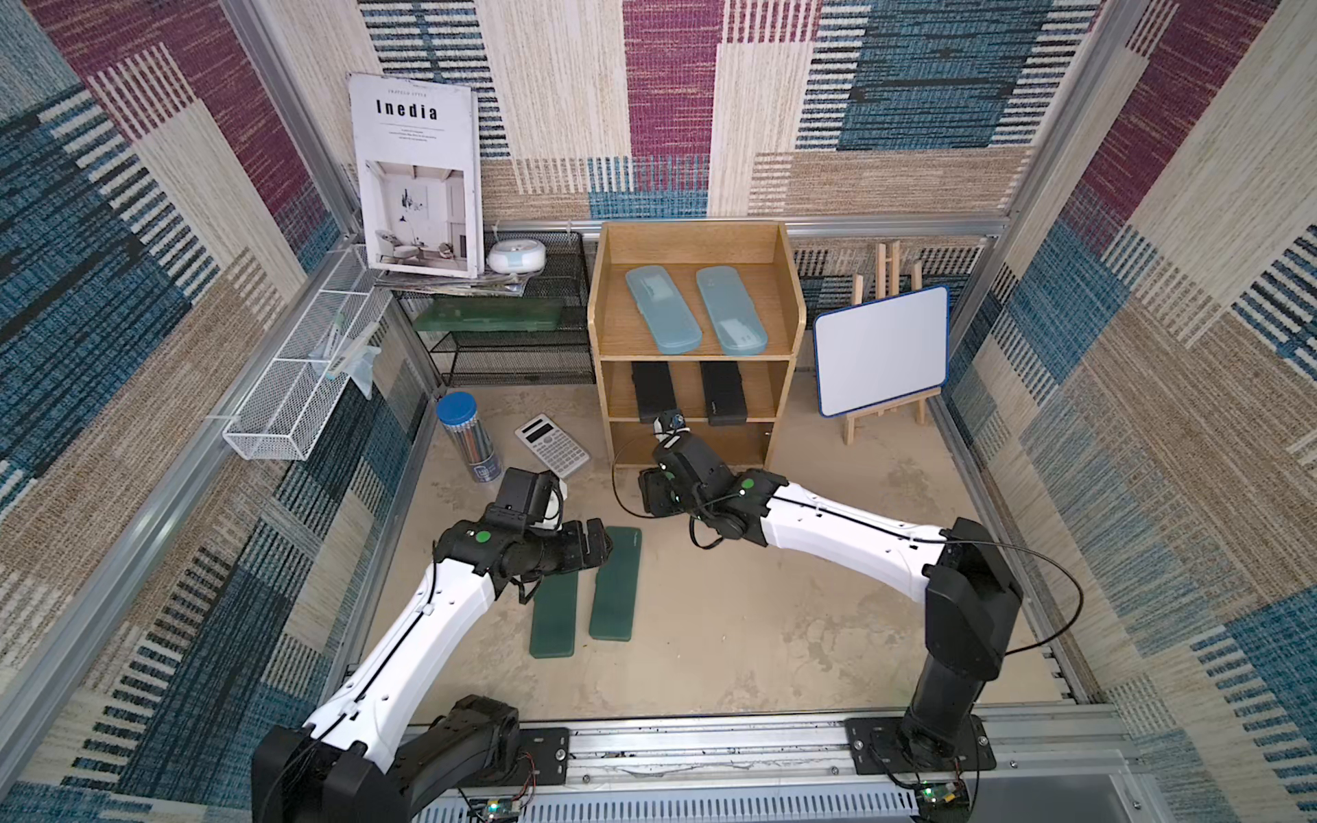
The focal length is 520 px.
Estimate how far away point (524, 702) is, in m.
0.800
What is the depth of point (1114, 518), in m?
0.775
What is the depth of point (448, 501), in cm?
103.2
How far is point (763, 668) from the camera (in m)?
0.830
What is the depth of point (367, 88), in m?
0.754
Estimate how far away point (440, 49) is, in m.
0.748
